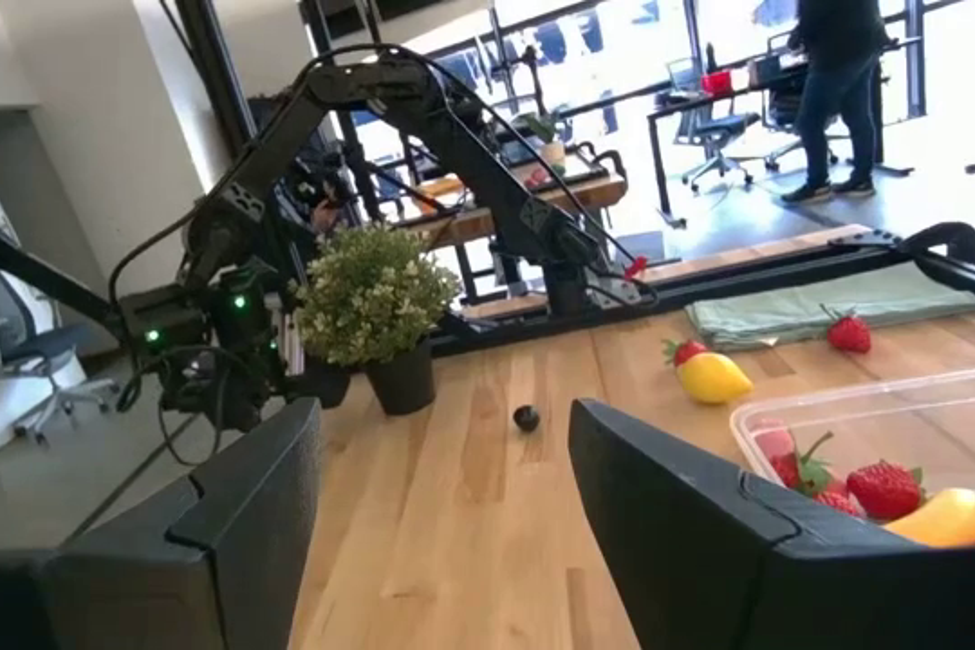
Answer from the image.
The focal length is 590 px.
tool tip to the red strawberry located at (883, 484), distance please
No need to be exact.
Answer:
The red strawberry located at (883, 484) is 14 inches away.
